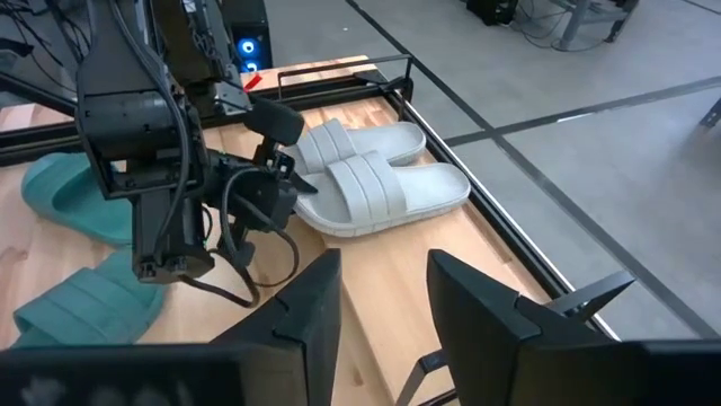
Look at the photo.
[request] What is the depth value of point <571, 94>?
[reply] ~2.59 m
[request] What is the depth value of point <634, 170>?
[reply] ~2.08 m
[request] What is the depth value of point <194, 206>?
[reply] ~0.31 m
